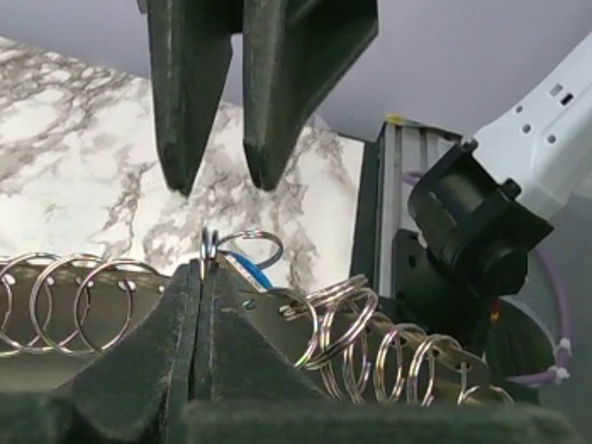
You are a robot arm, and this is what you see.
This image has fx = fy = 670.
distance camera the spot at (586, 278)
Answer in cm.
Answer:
around 66 centimeters
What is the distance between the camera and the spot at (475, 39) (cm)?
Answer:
around 73 centimeters
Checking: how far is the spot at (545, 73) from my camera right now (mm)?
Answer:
around 744 millimeters
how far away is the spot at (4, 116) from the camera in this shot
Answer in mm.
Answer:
around 617 millimeters
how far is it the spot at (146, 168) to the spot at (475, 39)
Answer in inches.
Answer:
around 15 inches
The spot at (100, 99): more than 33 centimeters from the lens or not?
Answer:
yes
